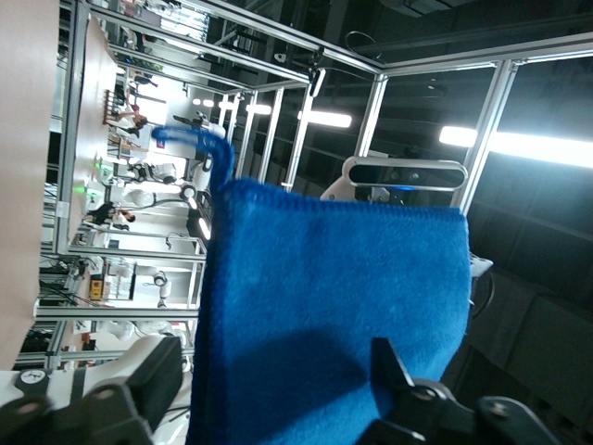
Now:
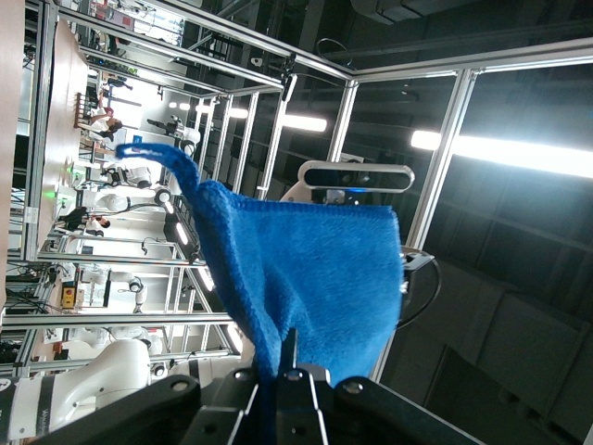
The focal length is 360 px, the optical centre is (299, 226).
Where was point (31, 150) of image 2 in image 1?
[63, 146]
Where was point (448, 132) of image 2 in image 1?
[485, 127]
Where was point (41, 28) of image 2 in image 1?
[73, 27]
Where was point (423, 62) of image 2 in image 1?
[457, 54]
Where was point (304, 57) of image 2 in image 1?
[332, 50]
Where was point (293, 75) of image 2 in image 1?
[321, 69]
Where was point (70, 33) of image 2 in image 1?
[101, 31]
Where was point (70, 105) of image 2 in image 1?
[100, 102]
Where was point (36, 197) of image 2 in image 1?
[67, 192]
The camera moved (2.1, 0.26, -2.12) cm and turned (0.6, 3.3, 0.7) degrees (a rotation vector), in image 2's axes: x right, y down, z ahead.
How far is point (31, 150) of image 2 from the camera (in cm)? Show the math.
Match in image 1: (63, 146)
Lens distortion: small
With the camera's turn undone = (63, 146) rotated by (-0.6, -3.3, -0.7) degrees = (32, 150)
Shift in x = 32 - 31 = 1 px, too small to triangulate
Depth ≈ 163.7 cm
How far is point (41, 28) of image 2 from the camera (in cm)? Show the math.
Match in image 1: (73, 27)
Lens distortion: small
With the camera's turn undone = (73, 27) rotated by (-0.6, -3.3, -0.7) degrees = (42, 27)
Shift in x = 42 - 41 = 1 px, too small to triangulate
Depth ≈ 149.1 cm
